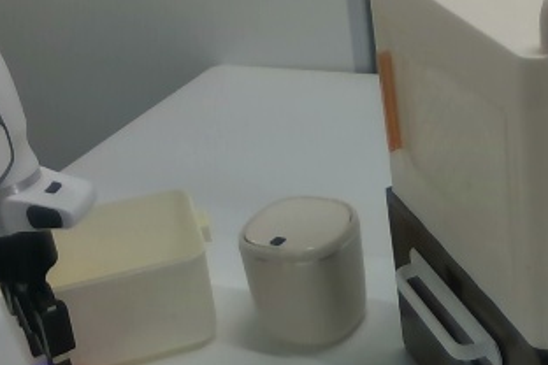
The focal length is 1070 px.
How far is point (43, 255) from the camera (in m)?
1.044
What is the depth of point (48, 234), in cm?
105.2
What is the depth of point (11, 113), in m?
0.969
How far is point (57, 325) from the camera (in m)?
1.052
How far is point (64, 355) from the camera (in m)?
1.092
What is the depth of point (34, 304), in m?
1.051
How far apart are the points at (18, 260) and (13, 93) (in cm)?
16.0
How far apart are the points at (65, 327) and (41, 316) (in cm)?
3.0
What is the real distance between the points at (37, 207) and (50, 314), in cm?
11.0
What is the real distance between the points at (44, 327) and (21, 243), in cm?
8.5
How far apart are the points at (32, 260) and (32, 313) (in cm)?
6.1
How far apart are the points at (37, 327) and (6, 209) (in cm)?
13.9
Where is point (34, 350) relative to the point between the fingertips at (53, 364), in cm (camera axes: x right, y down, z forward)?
-2.4, -1.4, 1.3
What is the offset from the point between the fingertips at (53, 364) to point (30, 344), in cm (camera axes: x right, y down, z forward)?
-2.7, -2.0, 0.8
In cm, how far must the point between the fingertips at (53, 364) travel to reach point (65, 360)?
4.8
